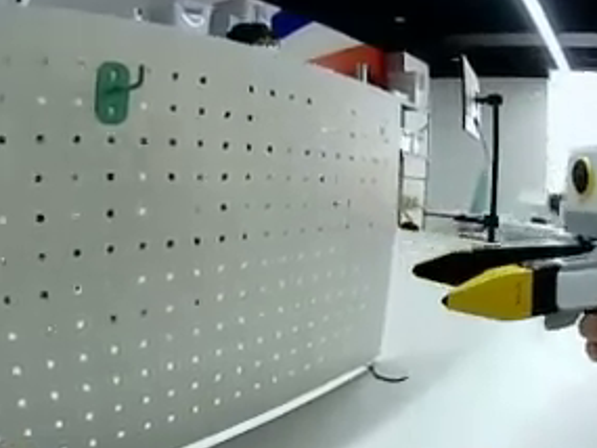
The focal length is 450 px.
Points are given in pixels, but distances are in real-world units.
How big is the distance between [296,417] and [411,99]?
487.8 cm

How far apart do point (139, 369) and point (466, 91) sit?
6.757ft

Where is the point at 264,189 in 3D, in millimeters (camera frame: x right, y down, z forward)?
(-30, -31, 398)

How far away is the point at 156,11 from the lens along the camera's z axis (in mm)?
2820

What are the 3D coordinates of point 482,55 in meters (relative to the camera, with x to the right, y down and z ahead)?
(2.359, -2.097, 4.931)

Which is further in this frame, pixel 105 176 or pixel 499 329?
pixel 499 329

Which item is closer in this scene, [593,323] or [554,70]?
[593,323]

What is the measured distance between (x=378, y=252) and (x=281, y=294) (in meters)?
0.18

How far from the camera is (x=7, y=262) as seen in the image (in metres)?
0.23

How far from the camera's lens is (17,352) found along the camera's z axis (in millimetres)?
243

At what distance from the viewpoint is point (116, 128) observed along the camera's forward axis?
283 millimetres

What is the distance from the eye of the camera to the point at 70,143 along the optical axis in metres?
0.26

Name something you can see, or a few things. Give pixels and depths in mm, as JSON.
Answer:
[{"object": "white perforated board", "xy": [28, 269], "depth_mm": 245}]

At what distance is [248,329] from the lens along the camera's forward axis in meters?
0.41

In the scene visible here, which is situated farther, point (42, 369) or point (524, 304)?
point (42, 369)

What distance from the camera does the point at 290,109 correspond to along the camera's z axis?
0.41m

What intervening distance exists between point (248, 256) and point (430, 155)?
5.32 m

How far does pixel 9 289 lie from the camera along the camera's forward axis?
237 mm
